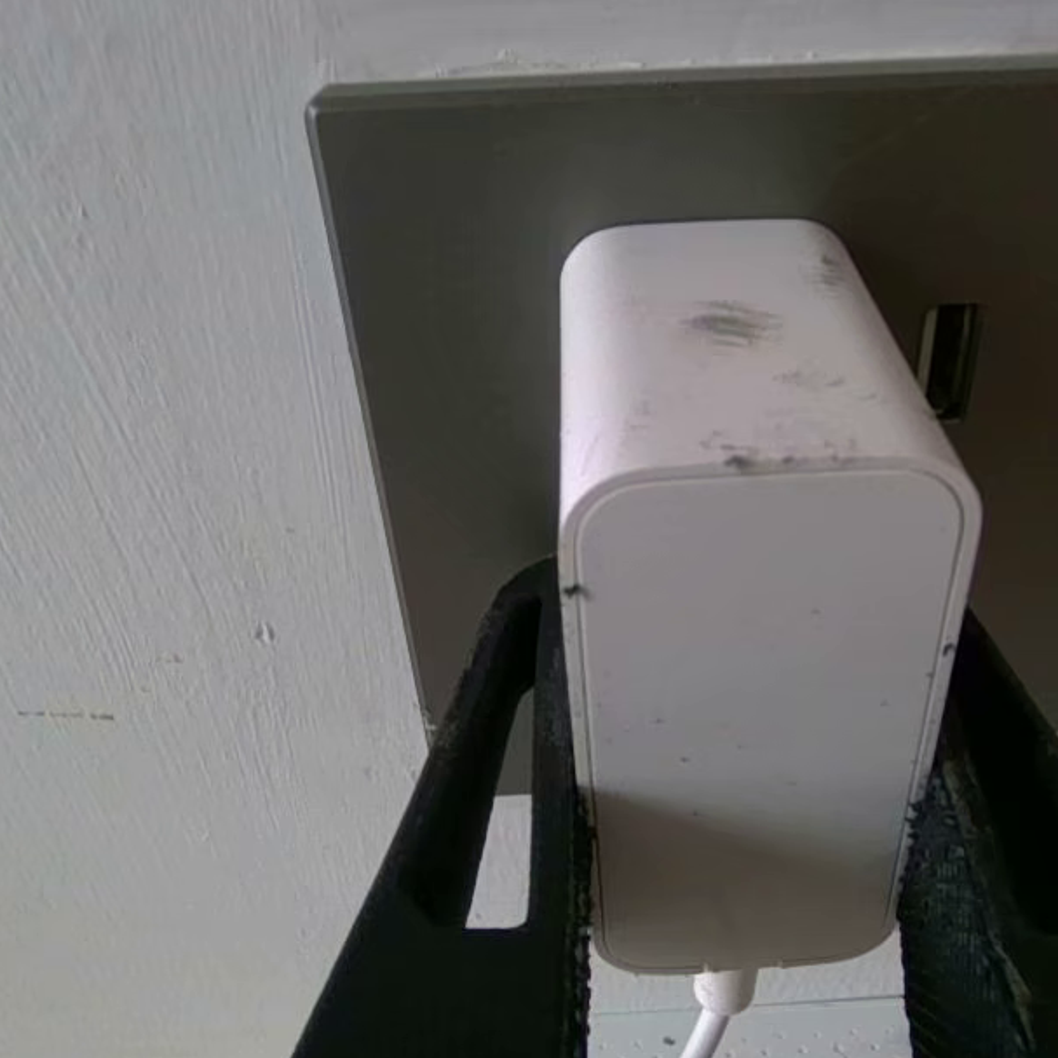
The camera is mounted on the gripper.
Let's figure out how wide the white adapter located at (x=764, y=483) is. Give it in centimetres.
about 3.1 centimetres

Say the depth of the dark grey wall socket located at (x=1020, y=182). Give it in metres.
about 0.110 metres

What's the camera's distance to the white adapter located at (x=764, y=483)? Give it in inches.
about 3.2 inches

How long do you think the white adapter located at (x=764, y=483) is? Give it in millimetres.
about 73 millimetres

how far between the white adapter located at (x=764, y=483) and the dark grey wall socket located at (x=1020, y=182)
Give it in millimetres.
about 53 millimetres

